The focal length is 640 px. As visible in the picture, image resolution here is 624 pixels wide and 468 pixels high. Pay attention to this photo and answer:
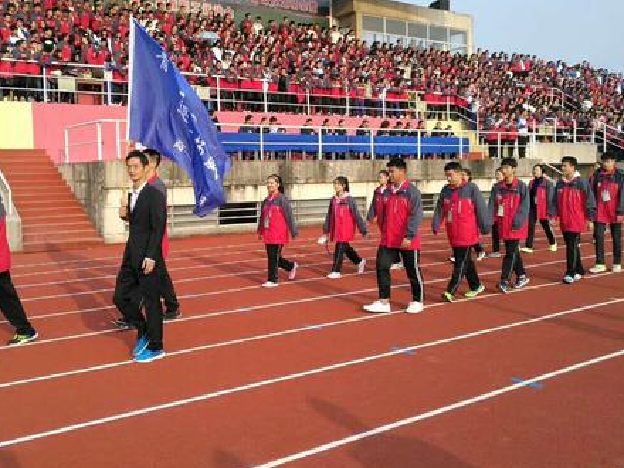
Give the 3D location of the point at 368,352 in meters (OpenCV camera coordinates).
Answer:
(0.52, 1.10, 6.06)

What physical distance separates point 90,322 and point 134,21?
11.7 ft

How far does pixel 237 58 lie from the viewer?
22015 millimetres

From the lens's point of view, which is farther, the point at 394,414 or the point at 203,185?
the point at 203,185

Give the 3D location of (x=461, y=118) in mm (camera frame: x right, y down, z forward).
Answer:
(6594, -5115, 28463)

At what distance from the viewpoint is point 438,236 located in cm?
1630

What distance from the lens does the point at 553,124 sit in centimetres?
2936

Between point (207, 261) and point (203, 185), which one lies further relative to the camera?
point (207, 261)

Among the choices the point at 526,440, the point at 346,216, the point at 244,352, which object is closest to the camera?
the point at 526,440

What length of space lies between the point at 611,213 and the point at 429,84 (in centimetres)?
1848

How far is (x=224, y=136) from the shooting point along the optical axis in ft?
55.5

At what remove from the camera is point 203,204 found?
7.51 m

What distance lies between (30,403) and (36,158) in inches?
513

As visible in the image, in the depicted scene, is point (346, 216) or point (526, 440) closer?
point (526, 440)

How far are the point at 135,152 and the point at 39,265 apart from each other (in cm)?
681

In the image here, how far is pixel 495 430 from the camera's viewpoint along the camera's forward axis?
4.28 metres

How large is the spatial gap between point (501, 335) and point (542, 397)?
5.98ft

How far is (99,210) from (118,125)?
2.48 metres

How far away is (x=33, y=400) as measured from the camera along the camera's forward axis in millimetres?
4892

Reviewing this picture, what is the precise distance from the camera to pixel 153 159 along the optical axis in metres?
6.42

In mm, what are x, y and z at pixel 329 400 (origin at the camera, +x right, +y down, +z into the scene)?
(128, 1232, 4800)

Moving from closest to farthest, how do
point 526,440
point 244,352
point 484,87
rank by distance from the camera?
point 526,440 → point 244,352 → point 484,87

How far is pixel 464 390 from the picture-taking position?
5.02 metres
